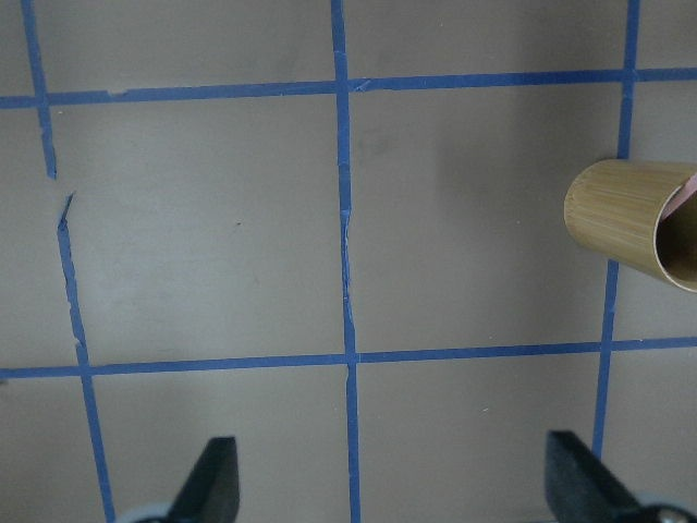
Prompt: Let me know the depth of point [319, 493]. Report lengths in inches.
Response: Looks like 19.7 in.

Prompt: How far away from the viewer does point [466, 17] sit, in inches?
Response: Maybe 15.9 in.

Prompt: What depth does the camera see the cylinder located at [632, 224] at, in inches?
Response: 13.4 in or so.

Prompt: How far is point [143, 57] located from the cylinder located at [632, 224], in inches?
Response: It's about 15.3 in.

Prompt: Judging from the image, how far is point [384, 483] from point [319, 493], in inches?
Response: Just about 2.6 in.

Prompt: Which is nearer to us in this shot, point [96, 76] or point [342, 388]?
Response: Closer: point [96, 76]

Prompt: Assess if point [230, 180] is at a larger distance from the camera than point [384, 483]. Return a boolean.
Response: false

